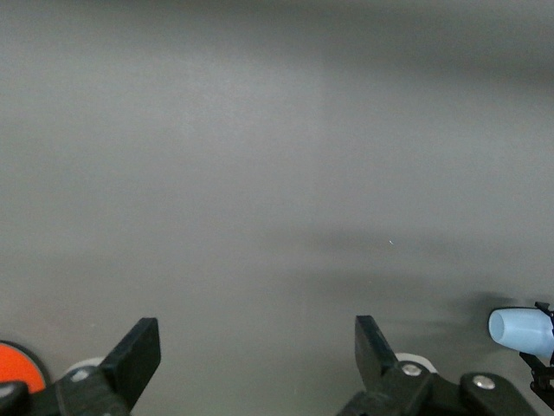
From the lens, the cup located at <520, 331> is about 53.2 centimeters away.
distance from the cup located at <520, 331> to pixel <232, 306> is roughly 47.3 centimeters
Pixel <202, 140> lies at a distance from pixel <67, 269> of about 33.4 centimeters.
From the viewpoint of this photo, pixel <202, 140> is 54.5 centimeters away.
In this image, the depth of pixel <108, 314> is roughly 60.2 centimeters.
